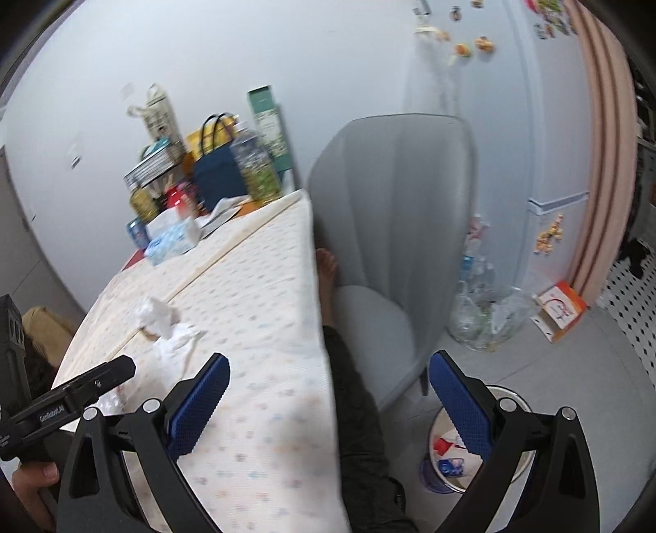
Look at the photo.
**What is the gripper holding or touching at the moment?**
Nothing that can be seen

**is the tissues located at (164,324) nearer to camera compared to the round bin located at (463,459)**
yep

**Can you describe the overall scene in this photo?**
A table with a patterned pale cloth stands against a white wall, with bottles, bags and other household items crowded at its far end. A grey chair sits beside it, and a bin, a clear plastic bag and an orange and white box are on the grey floor. Black gripper parts with blue pads are in the foreground, and part of a person's hand and leg can be seen.

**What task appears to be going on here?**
It looks like crumpled tissues are being cleared from the table into the bin, though the photo alone doesn't confirm it.

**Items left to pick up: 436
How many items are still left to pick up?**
There are 436 items left to pick up.

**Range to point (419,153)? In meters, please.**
The image puts point (419,153) at a depth of 0.423 m.

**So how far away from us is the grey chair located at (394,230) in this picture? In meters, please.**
The grey chair located at (394,230) sits 0.559 m from the camera.

